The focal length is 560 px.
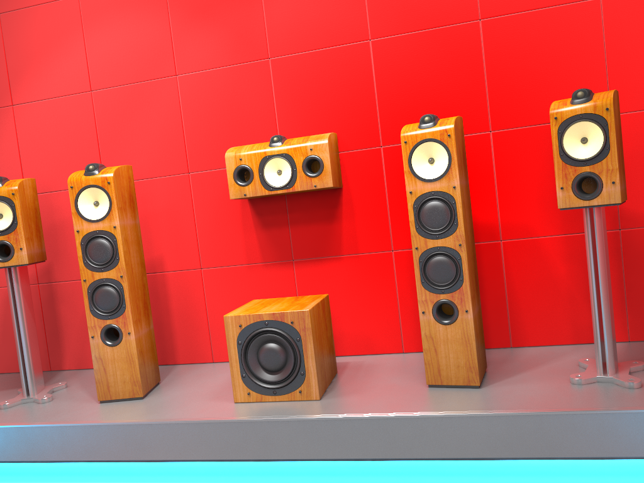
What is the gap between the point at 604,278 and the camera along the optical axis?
78.8 inches

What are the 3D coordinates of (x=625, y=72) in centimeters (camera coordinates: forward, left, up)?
(239, -130, 73)

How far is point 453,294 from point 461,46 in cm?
117

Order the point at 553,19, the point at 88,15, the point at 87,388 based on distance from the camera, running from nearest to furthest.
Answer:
the point at 553,19 < the point at 87,388 < the point at 88,15

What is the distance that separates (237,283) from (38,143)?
137cm

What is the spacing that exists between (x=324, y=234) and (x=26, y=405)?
158 cm

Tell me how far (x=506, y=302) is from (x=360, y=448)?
41.0 inches

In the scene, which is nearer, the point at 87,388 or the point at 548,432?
the point at 548,432

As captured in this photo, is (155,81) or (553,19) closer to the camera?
(553,19)

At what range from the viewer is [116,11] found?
9.50 feet

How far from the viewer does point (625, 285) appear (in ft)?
8.06

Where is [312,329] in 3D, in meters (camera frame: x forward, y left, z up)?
(2.16, 0.04, -0.34)

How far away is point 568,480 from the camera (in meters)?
1.86

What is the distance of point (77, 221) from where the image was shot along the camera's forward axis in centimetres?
241

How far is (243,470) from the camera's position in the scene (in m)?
2.21

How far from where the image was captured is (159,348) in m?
3.00

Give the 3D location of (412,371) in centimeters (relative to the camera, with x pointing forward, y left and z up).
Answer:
(241, -39, -56)

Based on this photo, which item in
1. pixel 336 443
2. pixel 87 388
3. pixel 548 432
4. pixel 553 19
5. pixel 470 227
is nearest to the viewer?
pixel 548 432

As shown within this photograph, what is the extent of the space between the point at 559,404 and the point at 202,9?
2391mm

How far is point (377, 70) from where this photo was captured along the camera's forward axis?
8.60 ft

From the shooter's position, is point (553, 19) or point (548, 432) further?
point (553, 19)

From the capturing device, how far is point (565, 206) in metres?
2.00

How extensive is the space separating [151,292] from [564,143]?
2129 millimetres
